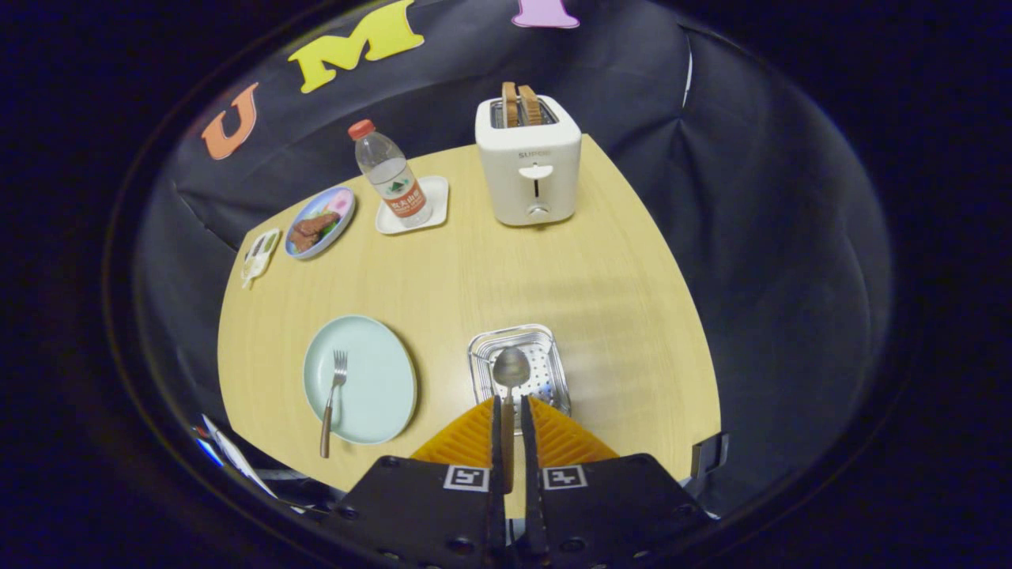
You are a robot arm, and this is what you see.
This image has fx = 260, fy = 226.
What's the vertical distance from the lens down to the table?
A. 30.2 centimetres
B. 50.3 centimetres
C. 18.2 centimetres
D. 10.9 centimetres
A
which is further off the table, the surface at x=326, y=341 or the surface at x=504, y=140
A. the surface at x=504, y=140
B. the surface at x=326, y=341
A
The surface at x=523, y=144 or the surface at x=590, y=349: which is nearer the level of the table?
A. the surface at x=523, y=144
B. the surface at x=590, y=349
B
